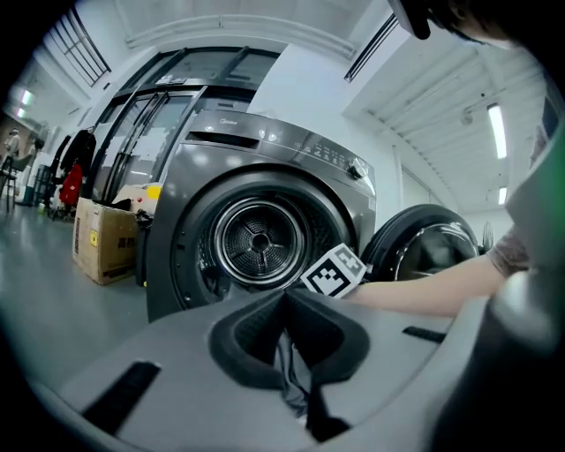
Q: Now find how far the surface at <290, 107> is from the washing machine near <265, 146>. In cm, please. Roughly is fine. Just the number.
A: 166
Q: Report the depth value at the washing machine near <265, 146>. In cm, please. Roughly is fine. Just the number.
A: 29
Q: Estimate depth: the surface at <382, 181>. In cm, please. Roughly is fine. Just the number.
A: 157
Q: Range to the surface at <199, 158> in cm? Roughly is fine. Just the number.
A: 25
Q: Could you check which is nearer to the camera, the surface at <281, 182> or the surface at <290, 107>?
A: surface at <281, 182>
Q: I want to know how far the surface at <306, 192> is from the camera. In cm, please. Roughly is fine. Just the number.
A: 32
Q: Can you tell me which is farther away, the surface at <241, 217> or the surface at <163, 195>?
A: surface at <241, 217>
